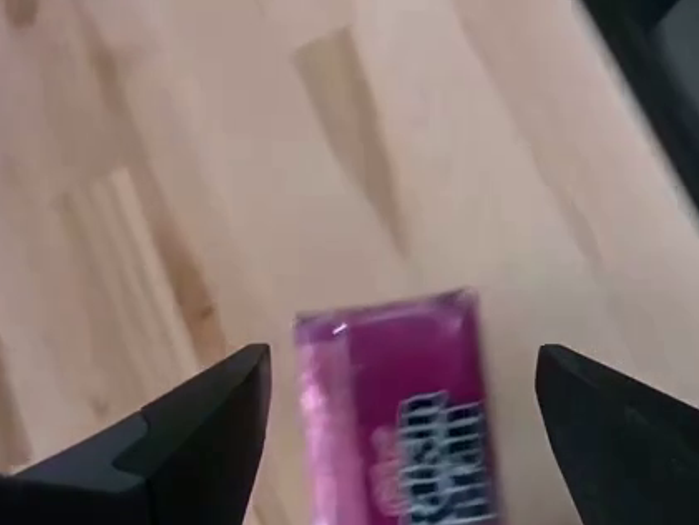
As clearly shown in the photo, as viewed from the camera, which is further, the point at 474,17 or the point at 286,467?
the point at 474,17

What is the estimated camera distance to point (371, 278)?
0.823 ft

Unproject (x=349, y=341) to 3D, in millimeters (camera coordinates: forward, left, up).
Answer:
(129, 0, -19)

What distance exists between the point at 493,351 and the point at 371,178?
0.099 metres

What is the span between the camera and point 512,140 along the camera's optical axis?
258 millimetres

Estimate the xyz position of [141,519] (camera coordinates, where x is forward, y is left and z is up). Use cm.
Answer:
(5.5, 2.2, -2.7)

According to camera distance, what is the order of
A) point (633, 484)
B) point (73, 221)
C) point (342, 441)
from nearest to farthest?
point (633, 484) → point (342, 441) → point (73, 221)

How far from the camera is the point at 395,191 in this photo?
0.847 feet

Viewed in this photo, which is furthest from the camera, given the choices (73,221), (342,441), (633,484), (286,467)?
(73,221)

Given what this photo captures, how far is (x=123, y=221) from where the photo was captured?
266mm

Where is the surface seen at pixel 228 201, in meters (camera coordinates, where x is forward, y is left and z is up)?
(0.263, 0.059, 0.029)

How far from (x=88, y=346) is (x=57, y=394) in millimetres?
27

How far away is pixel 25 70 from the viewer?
0.939 ft

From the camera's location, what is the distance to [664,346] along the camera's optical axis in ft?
0.771

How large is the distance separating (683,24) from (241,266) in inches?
9.61

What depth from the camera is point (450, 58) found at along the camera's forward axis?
26.8 cm

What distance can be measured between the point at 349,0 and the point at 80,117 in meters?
0.150

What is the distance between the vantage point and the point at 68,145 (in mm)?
276

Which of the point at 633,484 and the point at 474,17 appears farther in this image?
the point at 474,17

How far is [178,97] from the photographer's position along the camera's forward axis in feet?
0.903

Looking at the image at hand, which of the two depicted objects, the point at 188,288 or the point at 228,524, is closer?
the point at 228,524

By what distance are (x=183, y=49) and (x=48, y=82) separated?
0.073m
